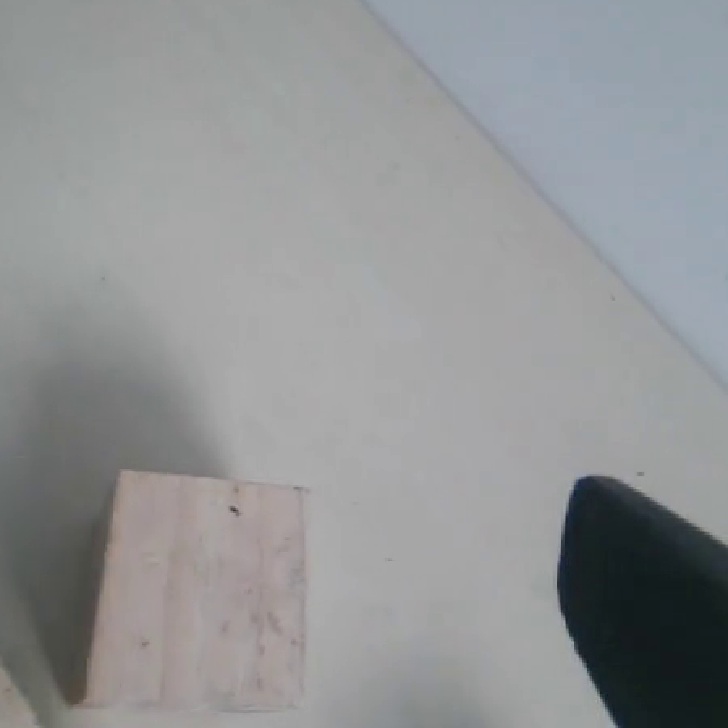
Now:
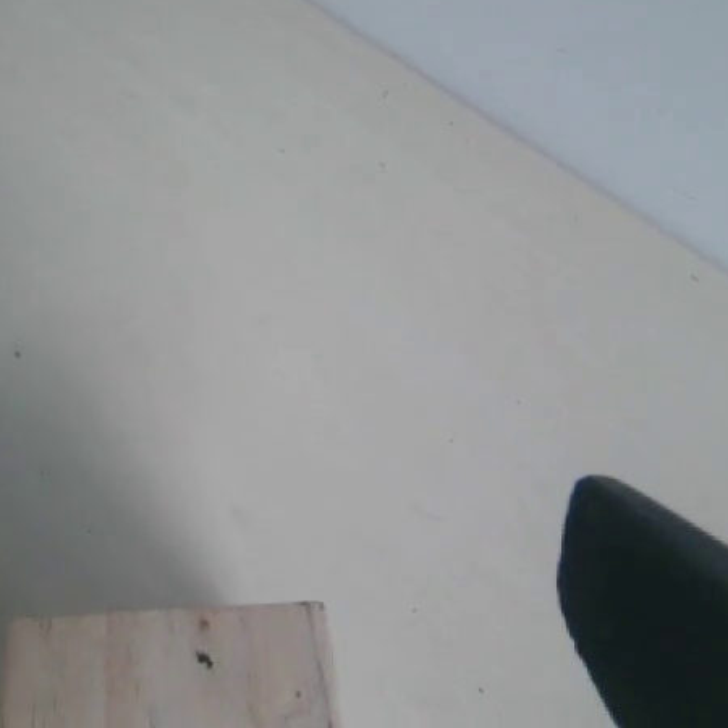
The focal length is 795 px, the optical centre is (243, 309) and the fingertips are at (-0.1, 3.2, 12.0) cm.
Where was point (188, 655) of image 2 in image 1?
[225, 506]
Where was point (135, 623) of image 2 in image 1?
[195, 483]
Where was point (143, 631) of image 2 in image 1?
[200, 488]
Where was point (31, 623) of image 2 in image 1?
[133, 473]
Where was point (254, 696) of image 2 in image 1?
[261, 536]
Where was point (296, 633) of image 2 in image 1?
[290, 504]
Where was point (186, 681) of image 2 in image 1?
[223, 522]
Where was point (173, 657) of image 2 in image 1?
[216, 506]
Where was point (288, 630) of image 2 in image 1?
[285, 501]
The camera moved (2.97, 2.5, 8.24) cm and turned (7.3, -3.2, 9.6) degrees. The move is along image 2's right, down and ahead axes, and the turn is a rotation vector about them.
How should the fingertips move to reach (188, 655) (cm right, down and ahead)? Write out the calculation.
Match in image 1: (225, 506)
Lens distortion: small
Corrected for the turn = (225, 506) rotated by (-7.3, 3.2, -9.6) degrees = (313, 614)
Parallax in x = 313 − 188 = 125 px
Pixels from centre = 313 − 243 = 70 px
Depth = (focal length × move right − pixels from centre × move ahead) ÷ parallax = (795 × 2.97 − 70 × 8.24) ÷ 125 = (2361.15 − 576.8) ÷ 125 = 1784.35 ÷ 125 = 14.3 cm
Right of the camera = (x − centre x) × depth ÷ focal length = (188 − 243) × 14.3 ÷ 795 = -1.0 cm
Down from the camera = (y − centre y) × depth ÷ focal length = (655 − 309) × 14.3 ÷ 795 = 6.2 cm
From the fingertips = (right, down, depth) − fingertips = (-1.0, 6.2, 14.3) − (-0.1, 3.2, 12.0) = (-0.9, 3.0, 2.3) cm
Between the fingers? no
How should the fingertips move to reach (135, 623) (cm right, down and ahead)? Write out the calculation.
Match in image 1: (195, 483)
Lens distortion: small
Corrected for the turn = (195, 483) rotated by (-7.3, 3.2, -9.6) degrees = (278, 594)
Parallax in x = 278 − 135 = 143 px
Pixels from centre = 278 − 243 = 35 px
Depth = (focal length × move right − pixels from centre × move ahead) ÷ parallax = (795 × 2.97 − 35 × 8.24) ÷ 143 = (2361.15 − 288.4) ÷ 143 = 2072.75 ÷ 143 = 14.5 cm
Right of the camera = (x − centre x) × depth ÷ focal length = (135 − 243) × 14.5 ÷ 795 = -2.0 cm
Down from the camera = (y − centre y) × depth ÷ focal length = (623 − 309) × 14.5 ÷ 795 = 5.7 cm
From the fingertips = (right, down, depth) − fingertips = (-2.0, 5.7, 14.5) − (-0.1, 3.2, 12.0) = (-1.9, 2.5, 2.5) cm
Between the fingers? no
